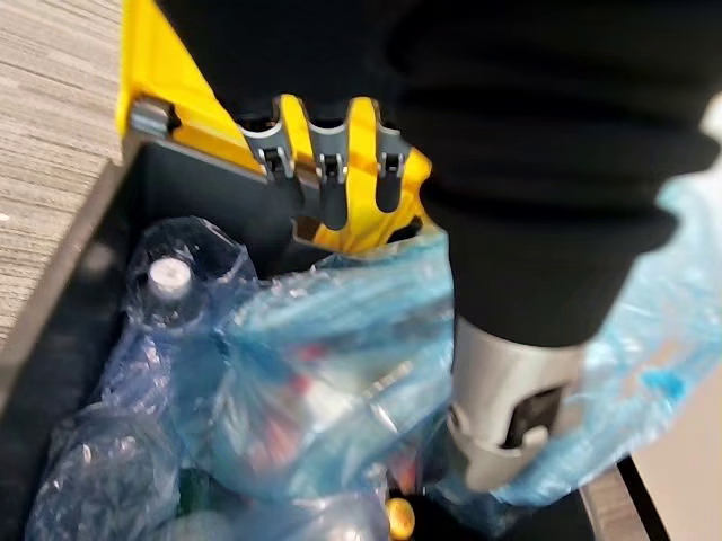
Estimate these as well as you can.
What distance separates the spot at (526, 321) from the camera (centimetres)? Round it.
11 cm

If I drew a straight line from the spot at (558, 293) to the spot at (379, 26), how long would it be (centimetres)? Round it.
8 cm

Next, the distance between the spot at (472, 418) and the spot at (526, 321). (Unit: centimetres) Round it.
6 cm

